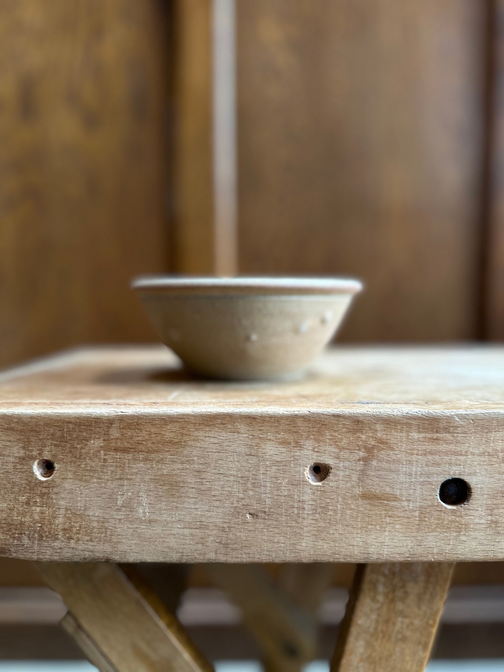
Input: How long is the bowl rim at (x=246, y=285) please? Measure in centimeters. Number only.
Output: 13.9
